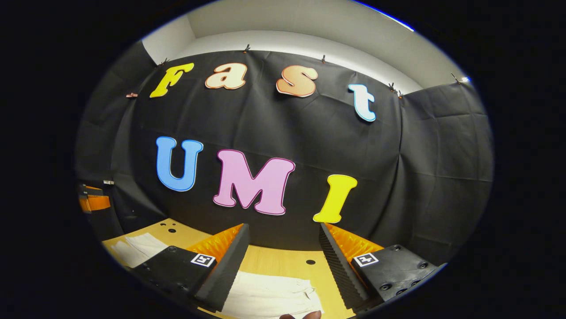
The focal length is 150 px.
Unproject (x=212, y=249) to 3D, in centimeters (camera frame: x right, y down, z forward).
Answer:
(-5.5, 7.4, 7.9)

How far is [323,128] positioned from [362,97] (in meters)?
0.397

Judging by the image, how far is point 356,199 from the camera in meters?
0.684

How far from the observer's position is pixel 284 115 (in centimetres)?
63.7

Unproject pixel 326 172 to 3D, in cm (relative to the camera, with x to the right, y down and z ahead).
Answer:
(20.5, 5.1, 65.6)

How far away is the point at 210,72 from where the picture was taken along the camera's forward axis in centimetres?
60.6

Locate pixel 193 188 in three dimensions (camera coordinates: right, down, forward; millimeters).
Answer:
(-490, 155, 645)

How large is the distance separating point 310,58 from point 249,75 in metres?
0.433

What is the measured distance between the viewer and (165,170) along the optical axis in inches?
23.69

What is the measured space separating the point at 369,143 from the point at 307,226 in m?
0.619

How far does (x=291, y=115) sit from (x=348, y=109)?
322mm

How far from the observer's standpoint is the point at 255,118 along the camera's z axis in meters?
0.629

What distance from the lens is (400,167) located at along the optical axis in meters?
0.685

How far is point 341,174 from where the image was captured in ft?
2.164

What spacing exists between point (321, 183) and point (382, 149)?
0.451 metres

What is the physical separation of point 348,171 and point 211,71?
1.032m

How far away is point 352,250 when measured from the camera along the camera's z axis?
0.076 meters

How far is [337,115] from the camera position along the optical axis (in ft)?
2.115
